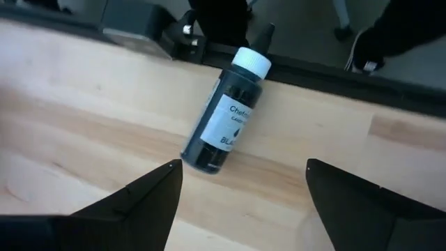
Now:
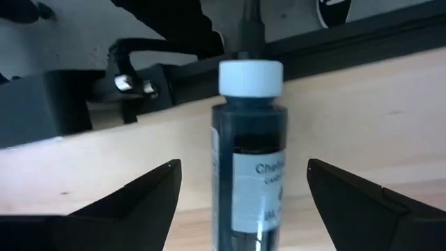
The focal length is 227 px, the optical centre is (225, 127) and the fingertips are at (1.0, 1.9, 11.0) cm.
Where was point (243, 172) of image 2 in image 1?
[223, 106]
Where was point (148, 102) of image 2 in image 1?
[188, 54]
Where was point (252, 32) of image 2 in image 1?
[263, 41]
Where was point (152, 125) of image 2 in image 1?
[182, 69]
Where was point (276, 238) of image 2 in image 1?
[220, 158]
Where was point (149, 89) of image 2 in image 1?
[195, 43]
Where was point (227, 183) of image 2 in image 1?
[211, 109]
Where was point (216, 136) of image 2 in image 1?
[218, 82]
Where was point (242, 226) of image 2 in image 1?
[206, 138]
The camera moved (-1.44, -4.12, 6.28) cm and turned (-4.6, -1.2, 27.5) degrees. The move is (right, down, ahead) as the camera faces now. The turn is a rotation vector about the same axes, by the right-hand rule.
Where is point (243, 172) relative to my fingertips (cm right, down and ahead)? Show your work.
Match in image 1: (223, 106)
Lens distortion: small
With the camera's turn undone = (223, 106) rotated by (4.6, 1.2, -27.5) degrees = (214, 90)
Parallax in y = 90 - 172 = -82 px
Pixels from centre = 90 - 127 = -37 px
Depth = (focal length · move down - pixels from centre · move ahead) / parallax = (227 · (-4.12) - (-37) · 6.28) / (-82) = (-935.24 - (-232.36)) / (-82) = -702.88 / (-82) = 8.6 cm
Right of the camera = (x - centre x) · depth / focal length = (243 - 225) · 8.6 / 227 = 0.7 cm
Down from the camera = (y - centre y) · depth / focal length = (172 - 127) · 8.6 / 227 = 1.7 cm
Offset = (right, down, depth) - fingertips = (0.7, 1.7, 8.6) - (1.0, 1.9, 11.0) = (-0.3, -0.2, -2.4) cm
Between the fingers? maybe
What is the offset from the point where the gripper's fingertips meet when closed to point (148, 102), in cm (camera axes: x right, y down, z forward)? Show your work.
Match in image 1: (188, 54)
Lens distortion: small
With the camera's turn undone = (188, 54) rotated by (4.6, 1.2, -27.5) degrees = (157, 60)
Parallax in y = 60 - 102 = -42 px
Pixels from centre = 60 - 127 = -67 px
Depth = (focal length · move down - pixels from centre · move ahead) / parallax = (227 · (-4.12) - (-67) · 6.28) / (-42) = (-935.24 - (-420.76)) / (-42) = -514.48 / (-42) = 12.2 cm
Right of the camera = (x - centre x) · depth / focal length = (148 - 225) · 12.2 / 227 = -4.1 cm
Down from the camera = (y - centre y) · depth / focal length = (102 - 127) · 12.2 / 227 = -1.3 cm
Offset = (right, down, depth) - fingertips = (-4.1, -1.3, 12.2) - (1.0, 1.9, 11.0) = (-5.1, -3.2, 1.2) cm
Between the fingers? no
